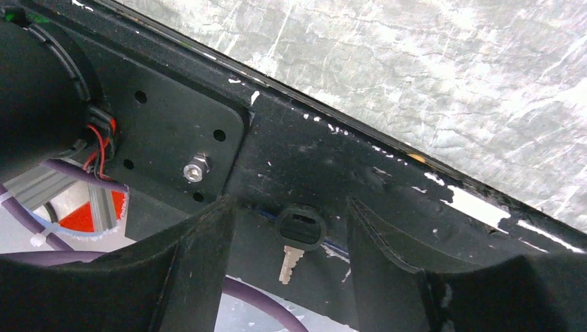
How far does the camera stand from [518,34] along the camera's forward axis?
0.111 metres

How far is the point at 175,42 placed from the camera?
0.140m

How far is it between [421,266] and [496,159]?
98 millimetres

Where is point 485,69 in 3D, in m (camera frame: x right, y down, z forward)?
(0.077, -0.039, 0.119)

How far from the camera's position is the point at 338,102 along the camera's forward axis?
0.449 feet

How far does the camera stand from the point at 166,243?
86 mm

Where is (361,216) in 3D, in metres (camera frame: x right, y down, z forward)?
(0.025, 0.018, 0.112)

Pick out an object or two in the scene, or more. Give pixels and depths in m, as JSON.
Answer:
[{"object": "black-headed key", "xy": [299, 235], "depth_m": 0.165}]

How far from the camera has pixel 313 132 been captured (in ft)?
0.472

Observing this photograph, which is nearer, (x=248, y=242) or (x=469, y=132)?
(x=469, y=132)

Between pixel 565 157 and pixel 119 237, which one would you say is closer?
pixel 565 157

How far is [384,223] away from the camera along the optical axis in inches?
4.14

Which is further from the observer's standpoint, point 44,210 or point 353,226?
point 44,210

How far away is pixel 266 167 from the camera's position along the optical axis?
0.515 feet

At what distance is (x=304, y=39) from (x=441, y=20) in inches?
2.12

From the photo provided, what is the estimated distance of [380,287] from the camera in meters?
0.079

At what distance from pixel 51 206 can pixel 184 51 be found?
0.149 metres

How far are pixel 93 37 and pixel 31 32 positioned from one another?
0.021m
